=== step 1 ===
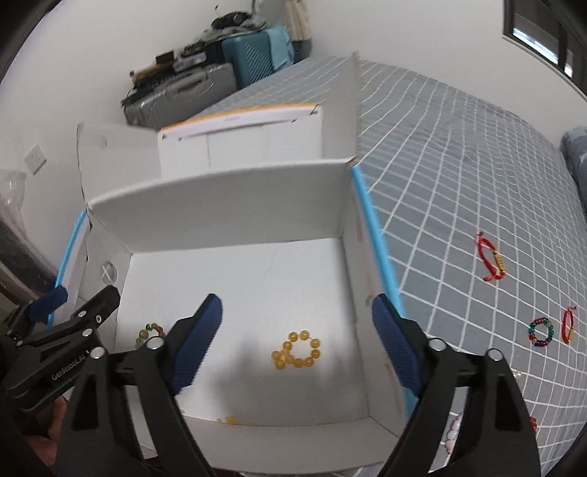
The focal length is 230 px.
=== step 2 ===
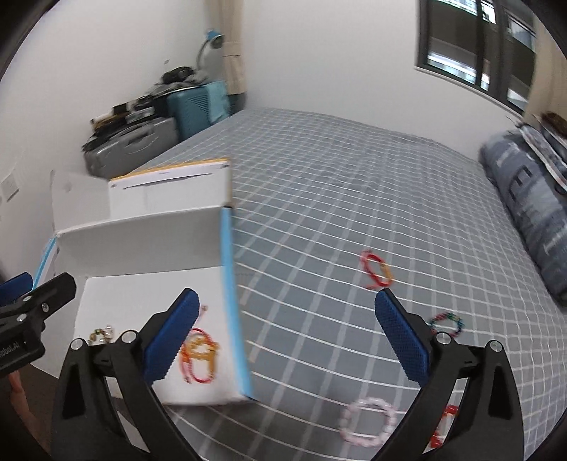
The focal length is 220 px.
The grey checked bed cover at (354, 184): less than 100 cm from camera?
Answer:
yep
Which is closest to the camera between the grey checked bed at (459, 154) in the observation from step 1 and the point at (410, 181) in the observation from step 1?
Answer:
the point at (410, 181) in the observation from step 1
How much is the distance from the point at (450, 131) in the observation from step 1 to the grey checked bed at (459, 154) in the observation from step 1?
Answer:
14.8 cm
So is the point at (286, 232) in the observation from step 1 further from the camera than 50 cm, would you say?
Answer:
nope
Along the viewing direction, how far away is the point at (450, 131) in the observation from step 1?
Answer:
52.2 cm
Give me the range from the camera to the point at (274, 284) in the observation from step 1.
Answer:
26.2 cm
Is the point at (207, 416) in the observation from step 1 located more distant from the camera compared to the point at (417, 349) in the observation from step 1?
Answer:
yep
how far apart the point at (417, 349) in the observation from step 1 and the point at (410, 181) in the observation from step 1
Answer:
37.6 cm
